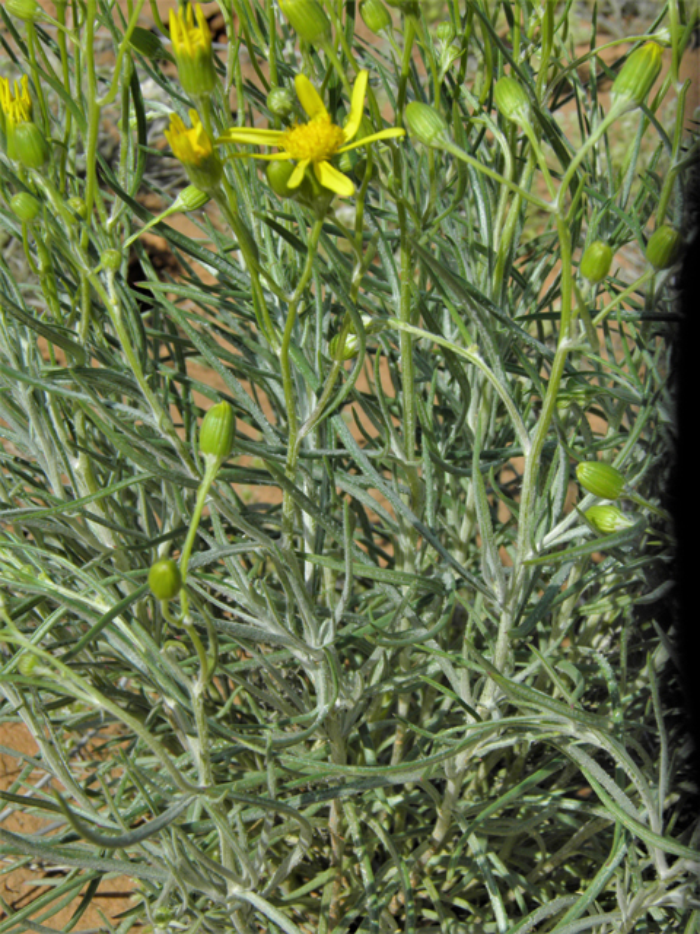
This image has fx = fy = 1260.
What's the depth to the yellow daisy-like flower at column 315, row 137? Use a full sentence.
The yellow daisy-like flower at column 315, row 137 lies at roughly 21.1 cm from the camera.
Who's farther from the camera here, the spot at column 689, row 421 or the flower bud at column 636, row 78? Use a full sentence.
Ranking the spot at column 689, row 421 and the flower bud at column 636, row 78 by depth, the farther comes out as the spot at column 689, row 421.
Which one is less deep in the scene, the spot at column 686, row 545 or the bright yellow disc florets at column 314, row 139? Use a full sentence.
Between the bright yellow disc florets at column 314, row 139 and the spot at column 686, row 545, the nearer to the camera turns out to be the bright yellow disc florets at column 314, row 139.
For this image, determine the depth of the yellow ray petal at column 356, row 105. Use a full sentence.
The yellow ray petal at column 356, row 105 has a depth from the camera of 21.2 cm.
